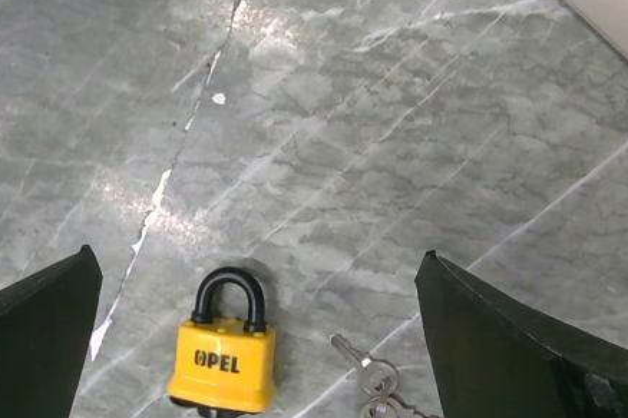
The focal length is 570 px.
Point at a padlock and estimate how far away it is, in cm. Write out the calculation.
Location: (225, 357)
Opposite edges: (177, 342), (274, 342)
Span in the image = 274 - 177 = 97 px
Real span: about 4.5 cm
Depth = focal length * real span / span in the image = 570 * 4.5 / 97 = 26.4 cm
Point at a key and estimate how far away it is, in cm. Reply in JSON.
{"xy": [377, 414], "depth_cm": 27.8}
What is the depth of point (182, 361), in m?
0.262
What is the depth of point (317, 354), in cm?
27.9
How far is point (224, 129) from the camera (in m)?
0.268
